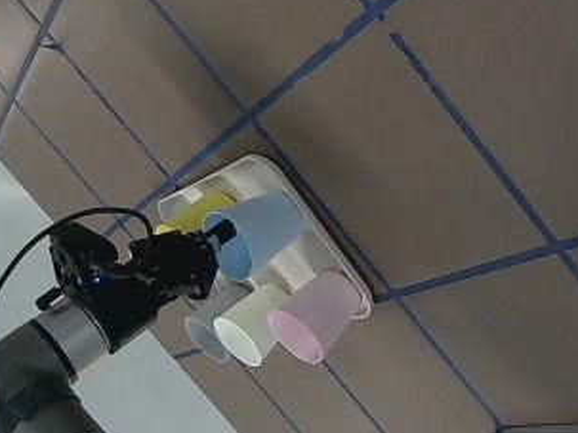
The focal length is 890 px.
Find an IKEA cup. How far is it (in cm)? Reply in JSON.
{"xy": [309, 323], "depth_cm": 92.7}
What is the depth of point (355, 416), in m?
1.202
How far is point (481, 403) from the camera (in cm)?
95.5
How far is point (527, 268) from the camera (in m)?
0.757
